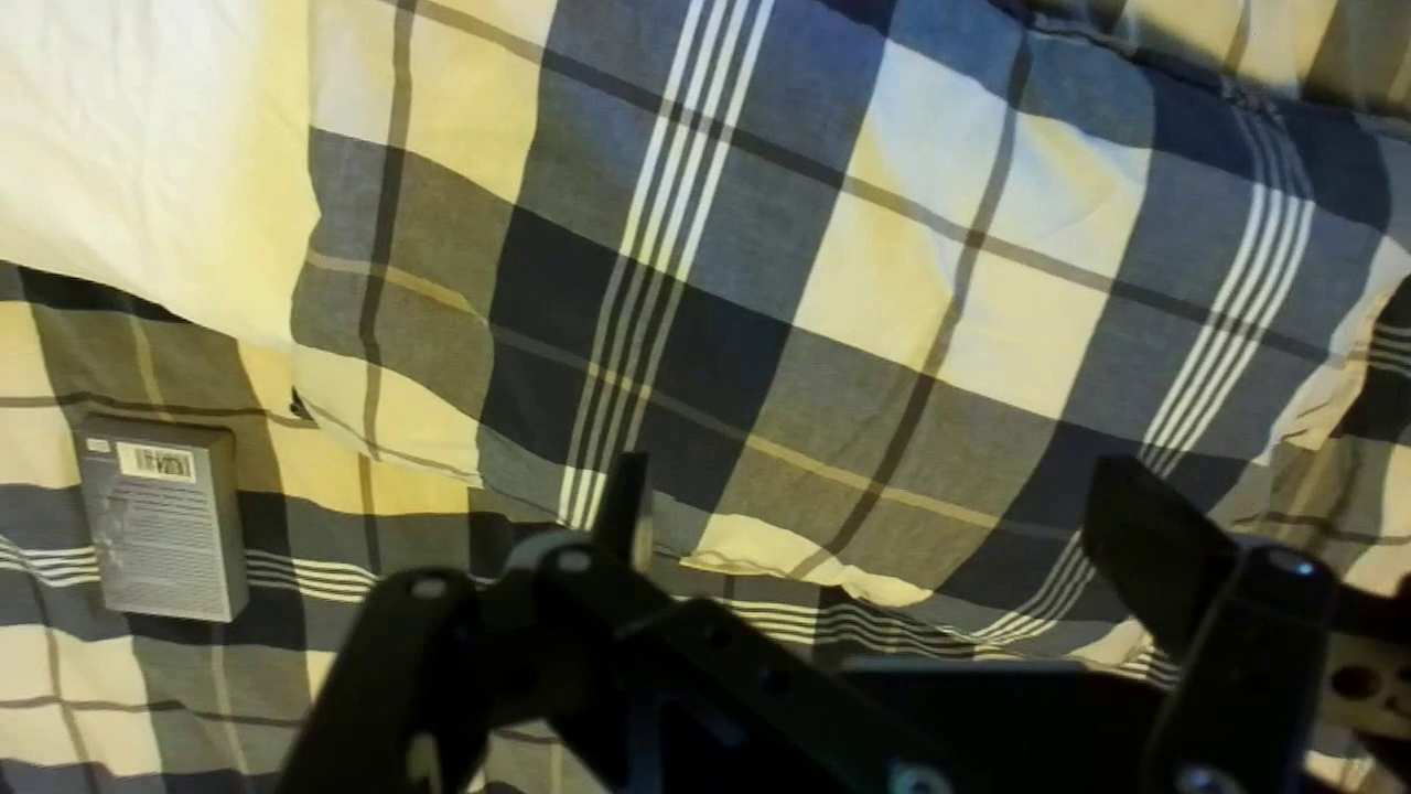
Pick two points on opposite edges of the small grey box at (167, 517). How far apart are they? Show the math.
Actual size ≈ 11.5 cm
Edges: (90, 525), (237, 511)
Apparent size = sqrt((237 - 90)^2 + (525 - 511)^2) = 148 px
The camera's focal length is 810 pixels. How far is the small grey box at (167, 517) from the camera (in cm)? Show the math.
Distance from the camera = focal length * actual size / apparent size = 810 * 11.5 / 148 = 62.9 cm
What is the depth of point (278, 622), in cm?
72.2
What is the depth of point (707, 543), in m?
0.536
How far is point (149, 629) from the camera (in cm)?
72.0
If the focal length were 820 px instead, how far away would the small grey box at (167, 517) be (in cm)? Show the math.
Distance from the camera = focal length * actual size / apparent size = 820 * 11.5 / 148 = 63.7 cm
